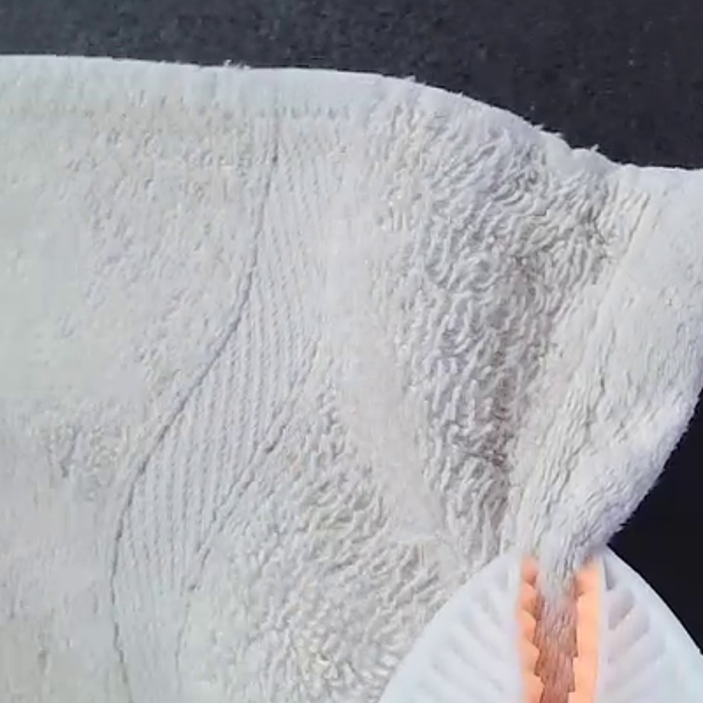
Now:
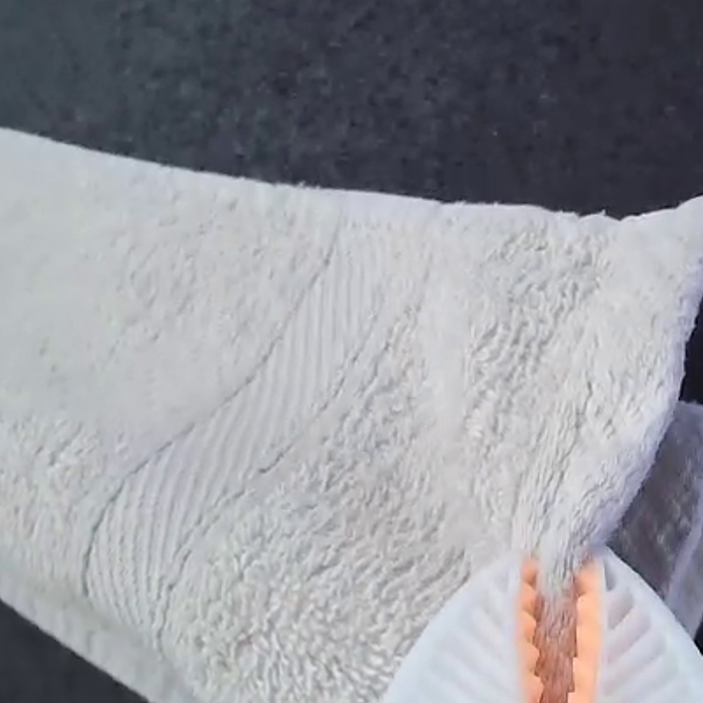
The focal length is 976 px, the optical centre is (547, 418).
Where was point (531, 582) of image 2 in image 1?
moved
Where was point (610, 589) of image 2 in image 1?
moved
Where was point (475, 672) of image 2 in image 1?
moved
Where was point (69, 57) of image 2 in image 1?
out of view
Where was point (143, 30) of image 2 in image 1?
out of view
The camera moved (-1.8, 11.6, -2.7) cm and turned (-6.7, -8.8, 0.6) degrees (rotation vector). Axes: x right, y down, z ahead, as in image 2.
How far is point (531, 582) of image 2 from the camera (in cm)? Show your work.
Same point in image 1: it moved, so can't triangulate
Depth by eye ≈ 13.3 cm
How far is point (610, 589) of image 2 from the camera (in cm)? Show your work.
Same point in image 1: it moved, so can't triangulate
Depth by eye ≈ 12.7 cm
